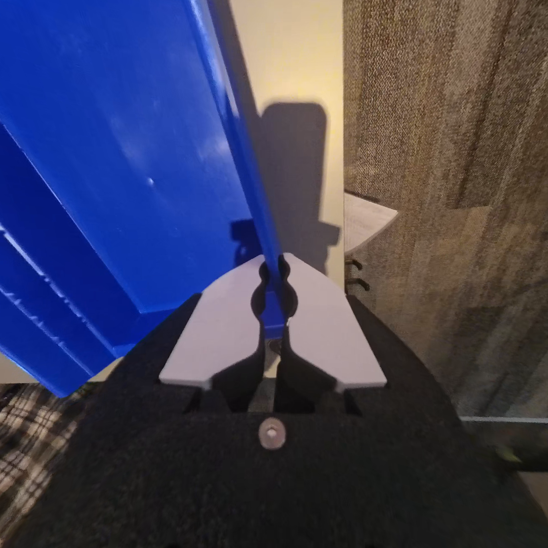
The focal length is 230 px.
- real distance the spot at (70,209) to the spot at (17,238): 4.6 cm
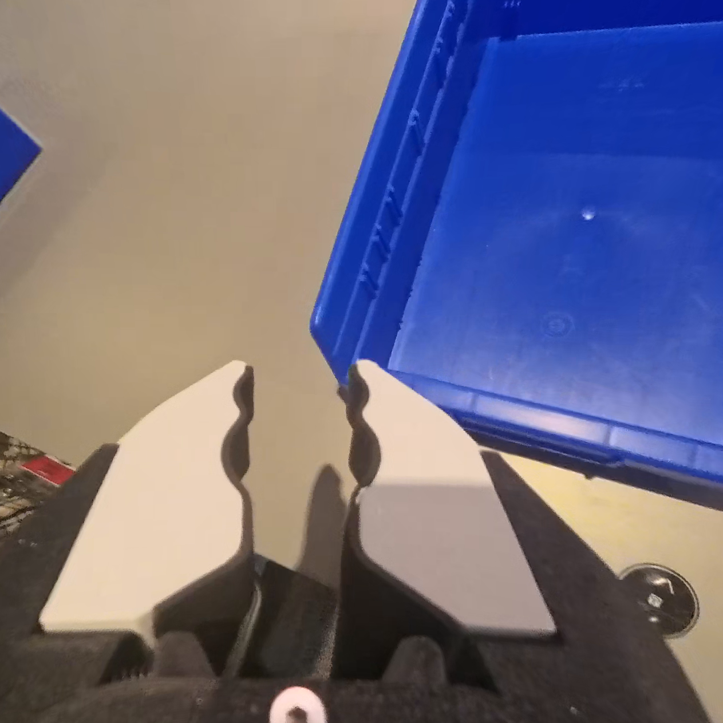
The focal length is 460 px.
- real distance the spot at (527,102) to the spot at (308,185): 15.9 cm
